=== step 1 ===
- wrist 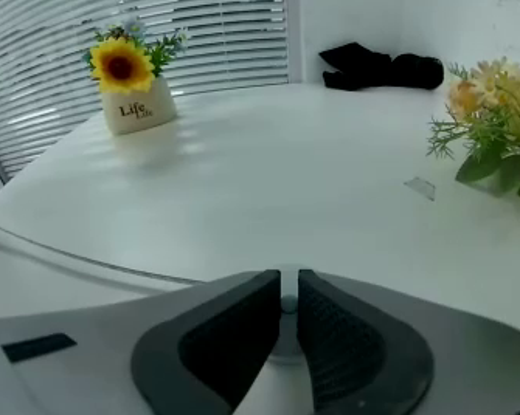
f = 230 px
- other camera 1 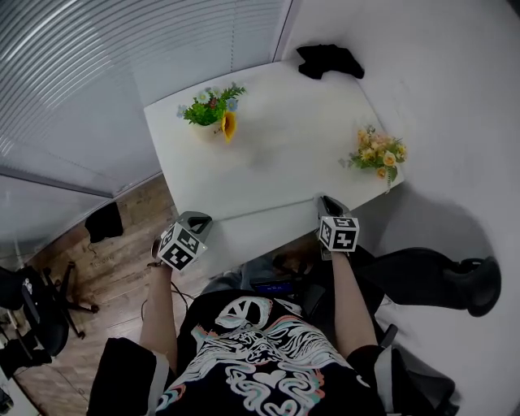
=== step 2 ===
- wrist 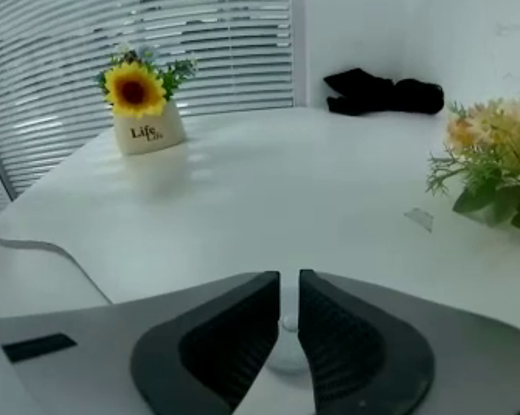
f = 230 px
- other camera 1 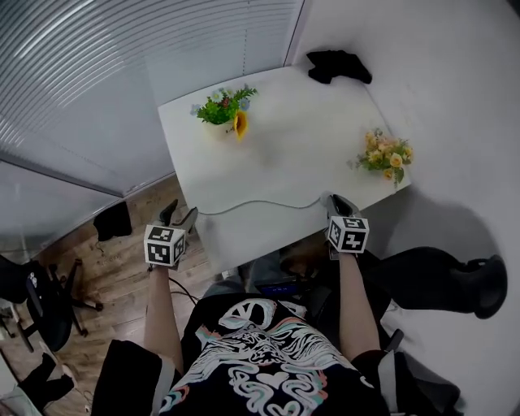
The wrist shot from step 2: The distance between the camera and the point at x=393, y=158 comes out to 29.3 centimetres.
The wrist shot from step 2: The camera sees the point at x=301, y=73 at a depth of 50.6 centimetres.
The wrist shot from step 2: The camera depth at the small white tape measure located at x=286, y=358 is 13.8 centimetres.
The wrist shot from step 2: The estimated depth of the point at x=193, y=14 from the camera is 43.5 centimetres.
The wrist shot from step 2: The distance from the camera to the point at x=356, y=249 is 18.3 centimetres.
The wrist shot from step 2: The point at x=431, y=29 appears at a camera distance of 34.6 centimetres.
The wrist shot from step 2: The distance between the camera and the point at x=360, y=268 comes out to 16.9 centimetres.
